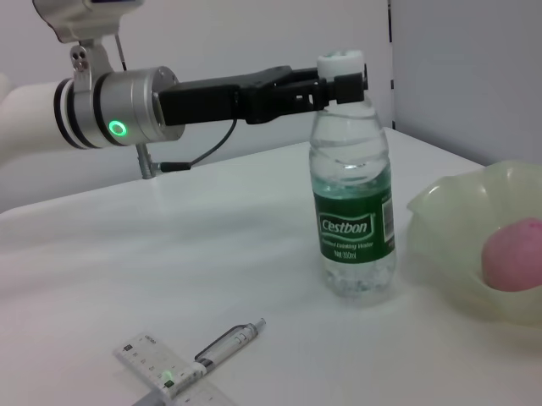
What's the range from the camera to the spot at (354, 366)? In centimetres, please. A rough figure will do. The spot at (354, 366) appears at a camera distance of 35 cm.
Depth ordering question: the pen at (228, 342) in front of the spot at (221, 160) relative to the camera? Yep
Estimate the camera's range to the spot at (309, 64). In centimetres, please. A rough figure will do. The spot at (309, 64) appears at a camera distance of 78 cm.
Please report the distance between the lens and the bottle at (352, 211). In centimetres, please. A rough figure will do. The distance between the lens and the bottle at (352, 211) is 37 cm.
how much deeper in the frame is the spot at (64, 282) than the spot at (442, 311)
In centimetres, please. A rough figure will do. Relative to the camera, the spot at (64, 282) is deeper than the spot at (442, 311) by 11 cm.
